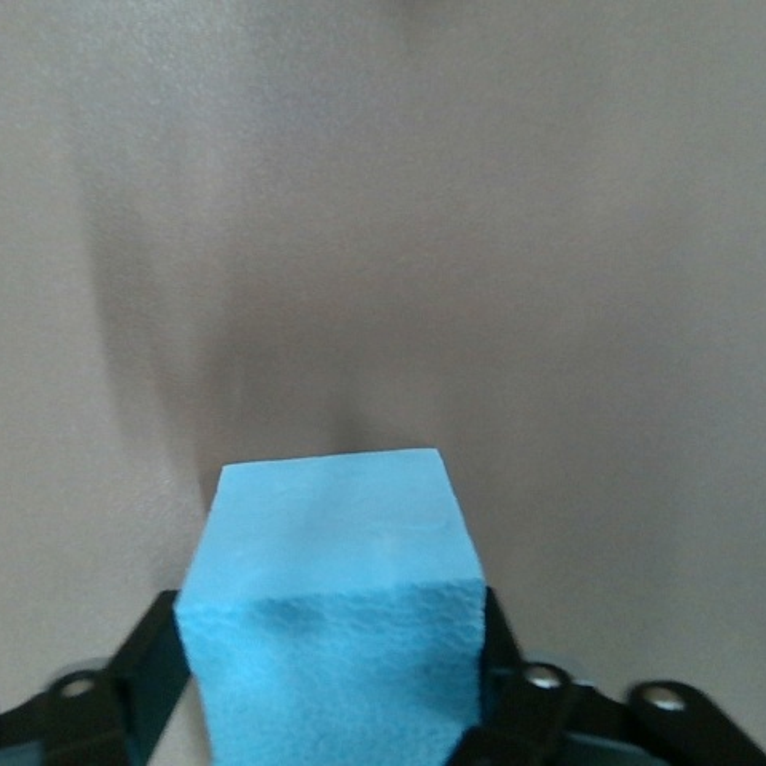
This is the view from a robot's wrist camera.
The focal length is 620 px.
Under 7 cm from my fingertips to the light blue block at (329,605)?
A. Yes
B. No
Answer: A. Yes
